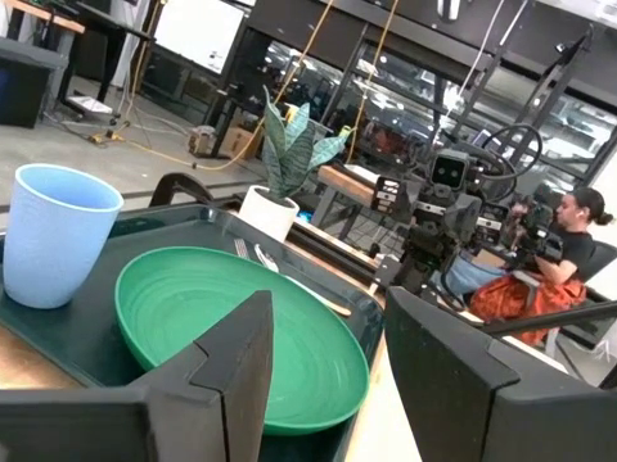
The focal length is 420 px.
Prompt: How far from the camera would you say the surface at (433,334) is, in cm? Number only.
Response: 7.8

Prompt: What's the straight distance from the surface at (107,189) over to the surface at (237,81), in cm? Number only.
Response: 439.0

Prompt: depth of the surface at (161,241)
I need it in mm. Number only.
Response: 543

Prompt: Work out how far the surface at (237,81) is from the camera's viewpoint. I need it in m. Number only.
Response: 4.416

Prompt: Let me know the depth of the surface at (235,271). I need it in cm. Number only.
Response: 50.1

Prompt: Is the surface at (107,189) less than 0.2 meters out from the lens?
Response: No

